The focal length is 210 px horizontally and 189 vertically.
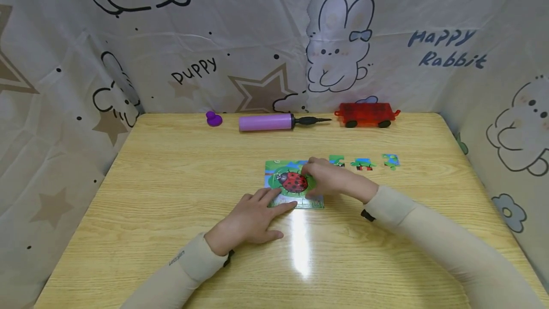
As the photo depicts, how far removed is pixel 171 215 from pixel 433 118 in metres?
0.823

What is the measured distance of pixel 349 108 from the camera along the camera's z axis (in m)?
0.654

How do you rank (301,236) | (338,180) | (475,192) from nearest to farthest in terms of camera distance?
(338,180), (301,236), (475,192)

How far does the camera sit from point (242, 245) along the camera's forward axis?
0.470 meters

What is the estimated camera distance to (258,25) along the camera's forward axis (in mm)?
472

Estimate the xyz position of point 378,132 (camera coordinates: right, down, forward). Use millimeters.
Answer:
(317, -76, 647)

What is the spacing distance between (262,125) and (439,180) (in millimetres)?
501

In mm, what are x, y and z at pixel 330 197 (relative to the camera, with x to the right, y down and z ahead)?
(139, 117, 527)

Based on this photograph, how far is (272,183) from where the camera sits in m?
0.552

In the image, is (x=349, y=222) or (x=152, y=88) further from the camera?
(x=152, y=88)

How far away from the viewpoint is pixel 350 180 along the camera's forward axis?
1.368ft

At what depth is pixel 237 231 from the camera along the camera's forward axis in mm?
373

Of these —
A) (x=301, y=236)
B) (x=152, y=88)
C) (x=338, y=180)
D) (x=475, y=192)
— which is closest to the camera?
(x=338, y=180)

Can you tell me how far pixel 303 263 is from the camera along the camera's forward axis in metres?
0.443

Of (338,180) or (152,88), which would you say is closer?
(338,180)

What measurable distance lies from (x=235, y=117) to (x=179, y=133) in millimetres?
184

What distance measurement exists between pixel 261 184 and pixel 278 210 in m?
0.110

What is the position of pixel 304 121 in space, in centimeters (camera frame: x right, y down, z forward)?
(9.2, -11.6, 65.7)

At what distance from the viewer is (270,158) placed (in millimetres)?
600

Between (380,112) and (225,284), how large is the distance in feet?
2.167

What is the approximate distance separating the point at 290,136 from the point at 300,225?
29.4 cm

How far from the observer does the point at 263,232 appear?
0.411 metres

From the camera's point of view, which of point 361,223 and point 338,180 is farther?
point 361,223
